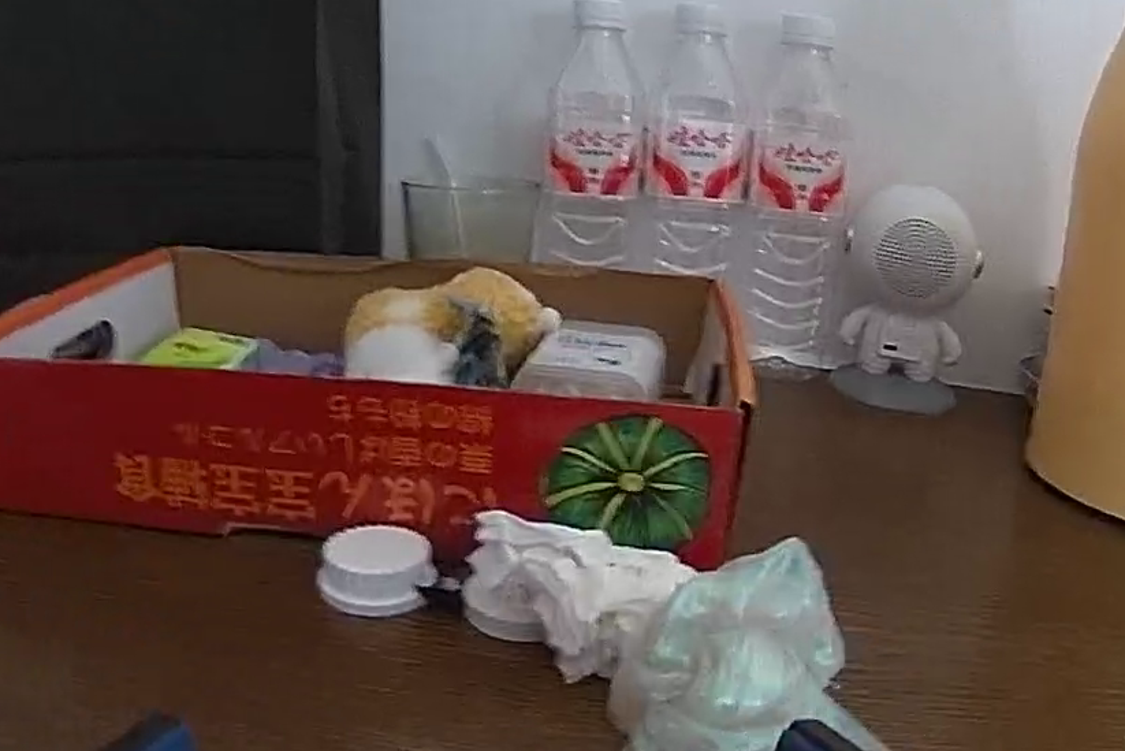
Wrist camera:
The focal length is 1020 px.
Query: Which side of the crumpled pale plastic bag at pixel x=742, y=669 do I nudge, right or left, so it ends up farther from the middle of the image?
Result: Left
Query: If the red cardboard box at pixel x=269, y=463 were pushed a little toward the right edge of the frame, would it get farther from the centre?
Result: No
